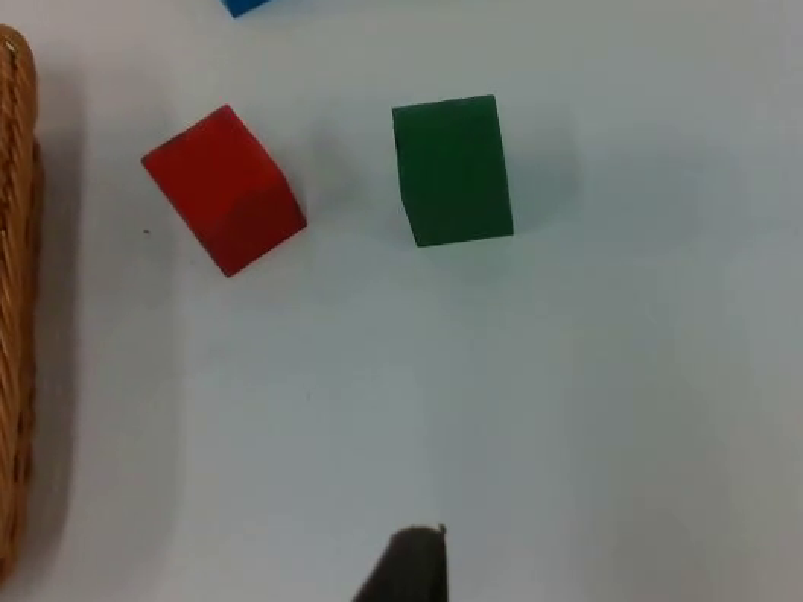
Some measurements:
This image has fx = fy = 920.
Hey, how wide's the green cube at 450,166? -> 1.9 inches.
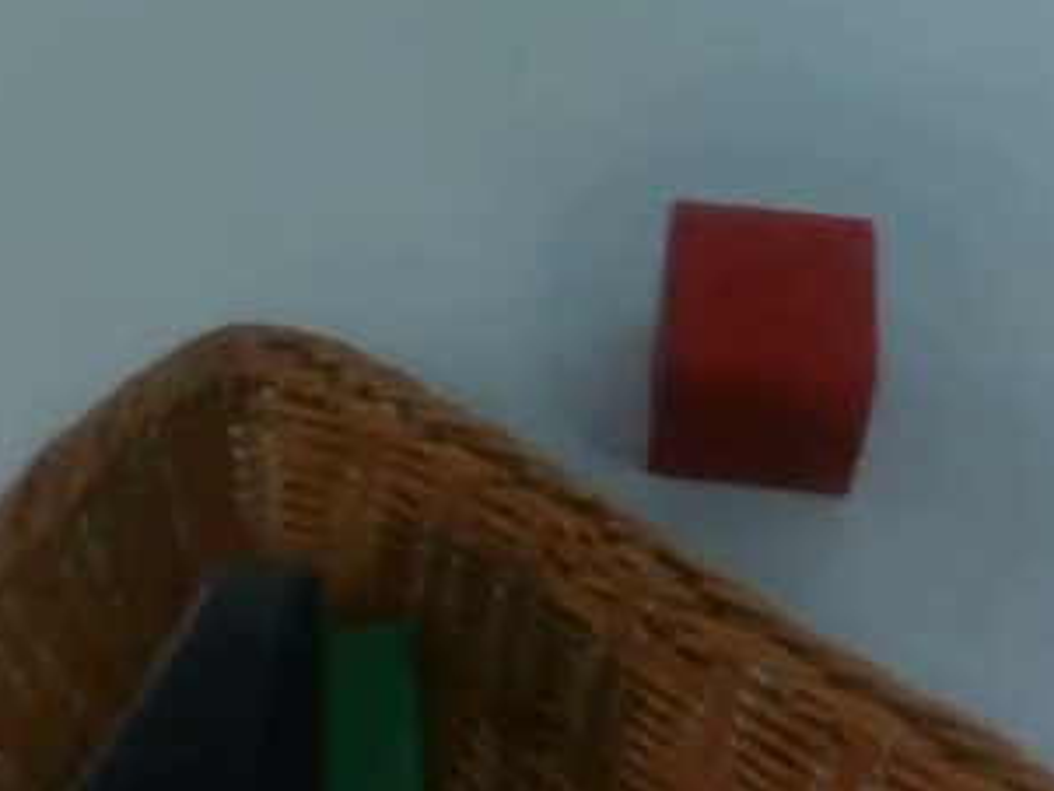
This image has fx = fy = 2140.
Hey, how wide's the red cube at 761,341? -> 2.0 inches.
